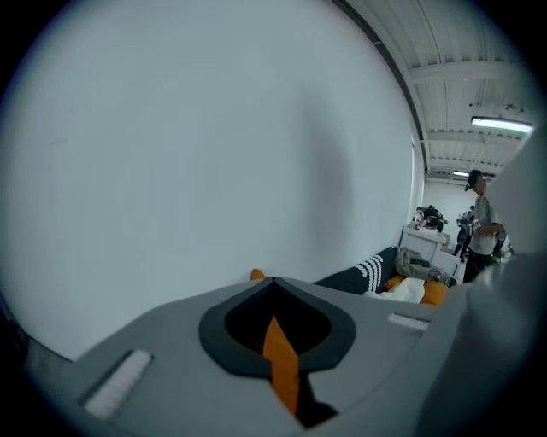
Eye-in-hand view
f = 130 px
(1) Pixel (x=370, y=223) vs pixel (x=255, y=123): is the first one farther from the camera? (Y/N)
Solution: Y.
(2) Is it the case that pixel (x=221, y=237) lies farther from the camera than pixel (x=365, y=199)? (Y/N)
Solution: N.
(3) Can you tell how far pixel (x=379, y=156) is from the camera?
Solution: 51.3 centimeters.
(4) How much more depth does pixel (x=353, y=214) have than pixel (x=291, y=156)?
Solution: 17.5 centimeters.
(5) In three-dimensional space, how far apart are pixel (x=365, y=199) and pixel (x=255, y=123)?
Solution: 51.8 centimeters.
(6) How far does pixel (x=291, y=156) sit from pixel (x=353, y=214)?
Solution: 34.6 centimeters.
